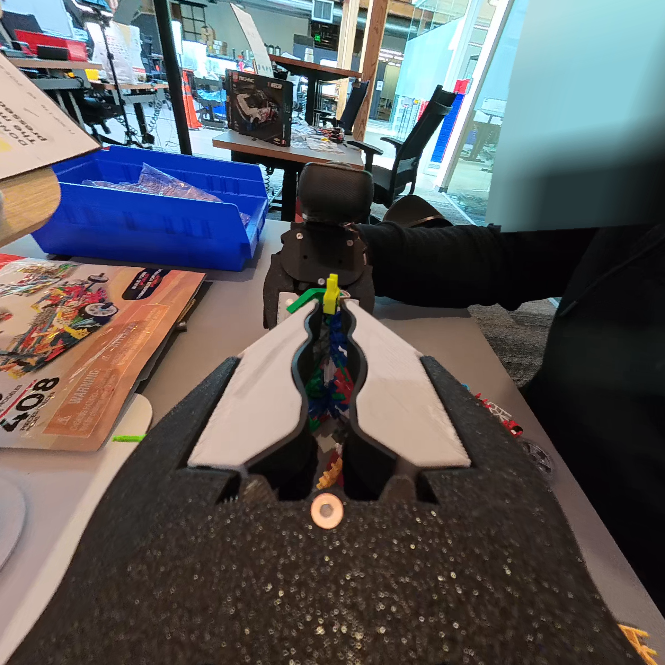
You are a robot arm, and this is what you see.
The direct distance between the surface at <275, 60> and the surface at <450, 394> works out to 271.5 cm.
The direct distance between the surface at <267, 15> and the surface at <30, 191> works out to 730.5 cm.
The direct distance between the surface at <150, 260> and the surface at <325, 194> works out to 35.2 cm.
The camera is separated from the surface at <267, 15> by 489.2 cm.
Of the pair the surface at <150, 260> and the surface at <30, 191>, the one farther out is the surface at <150, 260>.
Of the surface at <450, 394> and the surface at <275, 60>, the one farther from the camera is the surface at <275, 60>.
